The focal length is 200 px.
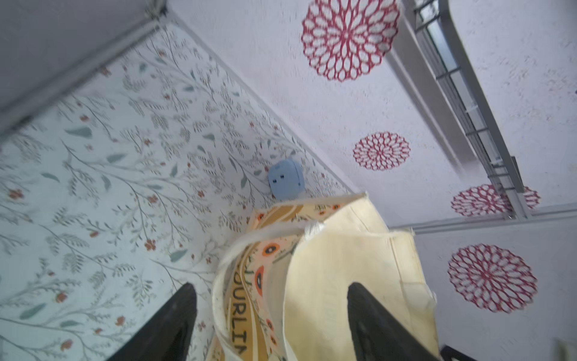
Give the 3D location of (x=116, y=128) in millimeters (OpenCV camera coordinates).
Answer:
(-282, -83, 360)

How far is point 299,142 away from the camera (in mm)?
662

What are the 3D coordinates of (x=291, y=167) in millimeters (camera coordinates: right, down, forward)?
(41, -26, 519)

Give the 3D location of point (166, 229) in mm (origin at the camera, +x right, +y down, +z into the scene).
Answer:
(-195, 87, 364)

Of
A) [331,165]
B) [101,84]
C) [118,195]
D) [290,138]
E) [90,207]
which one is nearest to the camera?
[90,207]

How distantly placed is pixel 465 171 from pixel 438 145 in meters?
0.146

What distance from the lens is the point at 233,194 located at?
465mm

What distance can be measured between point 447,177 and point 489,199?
182 millimetres

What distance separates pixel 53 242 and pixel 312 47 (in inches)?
23.34

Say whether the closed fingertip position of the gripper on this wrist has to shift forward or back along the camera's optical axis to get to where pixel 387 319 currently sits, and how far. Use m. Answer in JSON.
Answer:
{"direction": "back", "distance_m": 0.026}

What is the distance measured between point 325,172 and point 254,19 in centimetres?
46.3

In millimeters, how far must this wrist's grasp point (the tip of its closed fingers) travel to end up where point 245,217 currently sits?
380

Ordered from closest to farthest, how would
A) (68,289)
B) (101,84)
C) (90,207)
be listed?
1. (68,289)
2. (90,207)
3. (101,84)

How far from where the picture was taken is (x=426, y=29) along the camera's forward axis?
1.180 ft

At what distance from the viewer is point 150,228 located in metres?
0.350

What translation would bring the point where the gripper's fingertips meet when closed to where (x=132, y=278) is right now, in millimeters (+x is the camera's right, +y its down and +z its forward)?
(-223, 97, 222)

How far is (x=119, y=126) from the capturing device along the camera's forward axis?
0.364m

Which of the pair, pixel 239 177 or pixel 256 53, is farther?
pixel 256 53

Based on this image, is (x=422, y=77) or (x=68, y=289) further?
(x=422, y=77)

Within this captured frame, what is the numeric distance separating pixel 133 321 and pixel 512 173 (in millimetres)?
810

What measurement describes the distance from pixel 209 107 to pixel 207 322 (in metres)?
0.423

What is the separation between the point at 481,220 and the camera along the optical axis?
74.1cm

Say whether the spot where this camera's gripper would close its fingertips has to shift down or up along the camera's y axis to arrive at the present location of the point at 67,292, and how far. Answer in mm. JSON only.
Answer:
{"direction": "down", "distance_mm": 95}

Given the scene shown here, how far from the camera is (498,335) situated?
59.6cm

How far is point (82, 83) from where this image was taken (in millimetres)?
347

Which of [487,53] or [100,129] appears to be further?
[487,53]

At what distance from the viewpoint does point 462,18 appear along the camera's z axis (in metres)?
0.383
